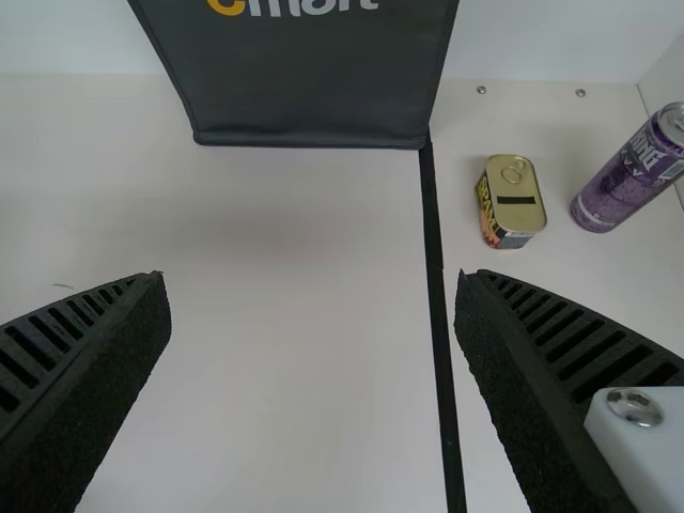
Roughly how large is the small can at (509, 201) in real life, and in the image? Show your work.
Actual span: about 10.9 cm
Edges: (502, 155), (517, 247)
Span in pixels = sqrt((517 - 502)^2 + (247 - 155)^2) = 93 px
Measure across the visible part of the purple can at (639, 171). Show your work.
Actual span: about 5.5 cm
Edges: (619, 151), (660, 192)
Span in pixels = sqrt((660 - 619)^2 + (192 - 151)^2) = 58 px
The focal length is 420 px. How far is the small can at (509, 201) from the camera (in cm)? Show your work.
Depth = focal length * actual span / span in pixels = 420 * 10.9 / 93 = 49.2 cm
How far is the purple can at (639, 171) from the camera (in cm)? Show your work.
Depth = focal length * actual span / span in pixels = 420 * 5.5 / 58 = 39.8 cm
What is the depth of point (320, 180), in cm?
51.8
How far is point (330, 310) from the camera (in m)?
0.45
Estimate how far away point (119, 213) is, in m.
0.49
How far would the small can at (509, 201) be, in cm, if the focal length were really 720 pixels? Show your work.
Depth = focal length * actual span / span in pixels = 720 * 10.9 / 93 = 84.4 cm
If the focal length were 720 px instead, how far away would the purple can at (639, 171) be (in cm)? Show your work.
Depth = focal length * actual span / span in pixels = 720 * 5.5 / 58 = 68.3 cm
